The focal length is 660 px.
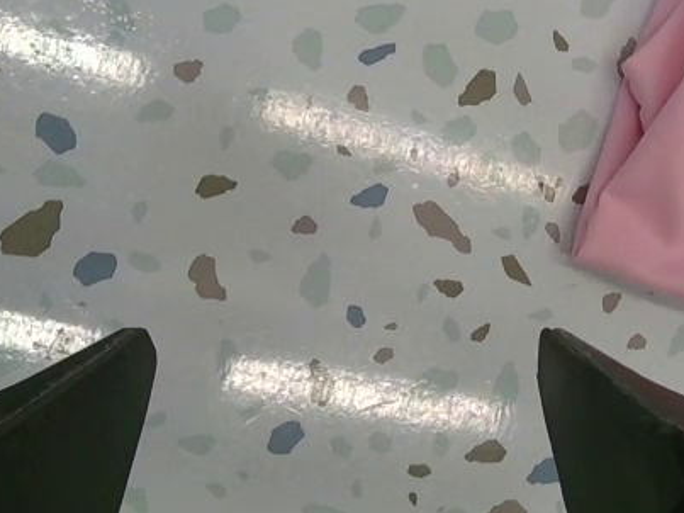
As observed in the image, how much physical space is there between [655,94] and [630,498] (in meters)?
0.228

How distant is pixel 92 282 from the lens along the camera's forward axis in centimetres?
25.2

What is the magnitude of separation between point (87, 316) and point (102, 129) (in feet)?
0.229

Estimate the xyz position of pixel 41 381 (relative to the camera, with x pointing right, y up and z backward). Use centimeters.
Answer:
(-5.0, -2.1, -11.2)

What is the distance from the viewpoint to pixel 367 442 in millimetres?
279

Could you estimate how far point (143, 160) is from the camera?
0.251 m

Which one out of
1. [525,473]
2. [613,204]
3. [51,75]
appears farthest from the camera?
[525,473]

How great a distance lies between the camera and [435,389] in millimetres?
283

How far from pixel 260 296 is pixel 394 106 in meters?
0.094

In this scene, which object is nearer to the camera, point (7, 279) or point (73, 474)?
point (73, 474)

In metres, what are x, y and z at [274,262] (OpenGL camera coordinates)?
(-0.027, -0.002, -0.264)

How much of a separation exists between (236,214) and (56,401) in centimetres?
15.9

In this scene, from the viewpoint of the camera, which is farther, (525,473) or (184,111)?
(525,473)

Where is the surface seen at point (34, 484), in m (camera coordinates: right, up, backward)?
(-0.045, -0.033, -0.100)

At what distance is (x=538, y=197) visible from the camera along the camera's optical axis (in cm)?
28.4

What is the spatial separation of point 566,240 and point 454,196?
57mm

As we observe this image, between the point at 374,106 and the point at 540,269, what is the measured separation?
10.2 centimetres

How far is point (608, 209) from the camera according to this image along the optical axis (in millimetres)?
273

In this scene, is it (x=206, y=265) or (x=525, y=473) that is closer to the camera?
(x=206, y=265)

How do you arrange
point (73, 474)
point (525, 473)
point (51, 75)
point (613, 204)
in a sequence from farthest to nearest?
point (525, 473), point (613, 204), point (51, 75), point (73, 474)

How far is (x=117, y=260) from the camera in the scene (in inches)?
9.96

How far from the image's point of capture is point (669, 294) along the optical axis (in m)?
0.289

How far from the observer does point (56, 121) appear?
0.244 metres
